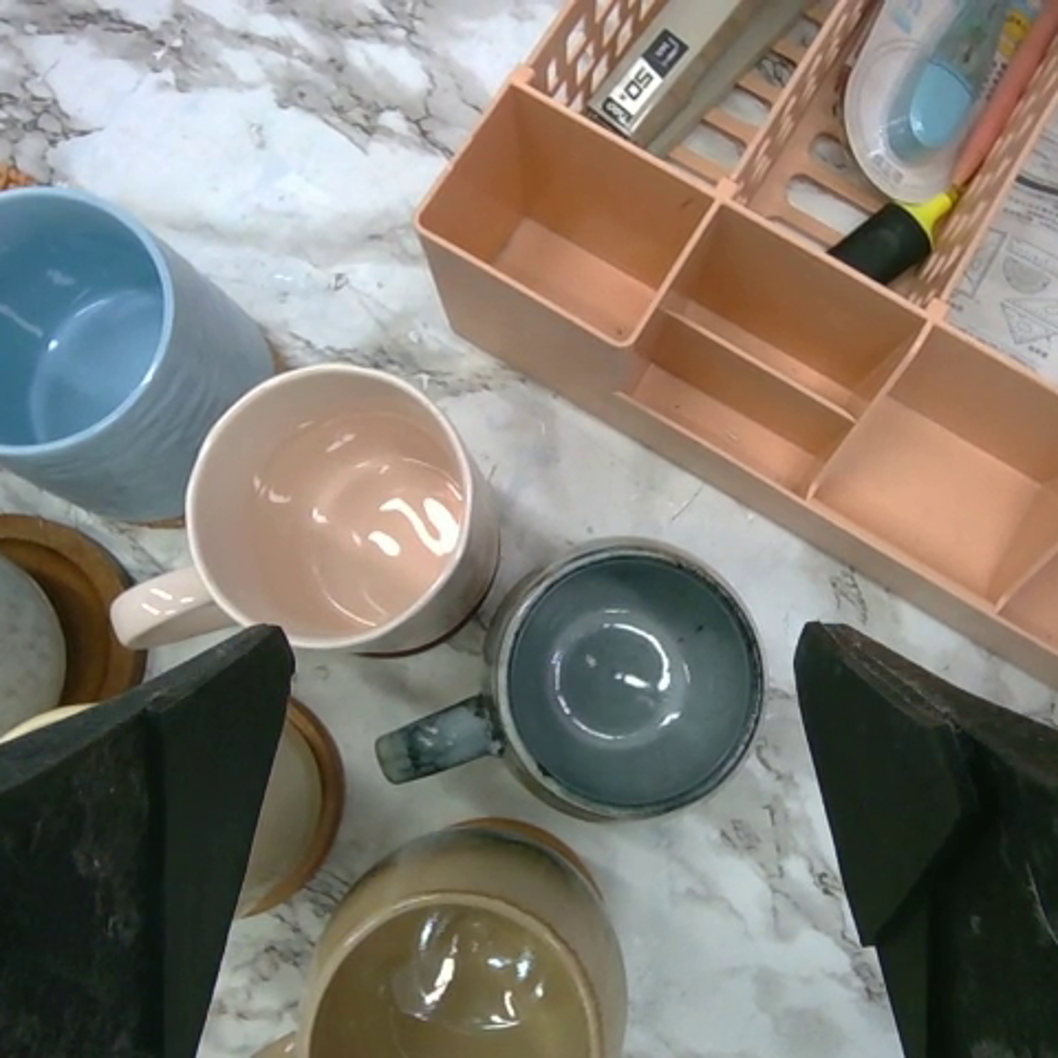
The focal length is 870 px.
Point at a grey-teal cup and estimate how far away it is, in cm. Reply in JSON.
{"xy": [618, 699], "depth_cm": 33.1}
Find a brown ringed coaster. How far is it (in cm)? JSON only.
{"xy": [76, 571], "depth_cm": 34.1}
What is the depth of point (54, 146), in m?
0.38
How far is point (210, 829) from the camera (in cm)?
11.6
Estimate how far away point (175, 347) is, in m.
0.27
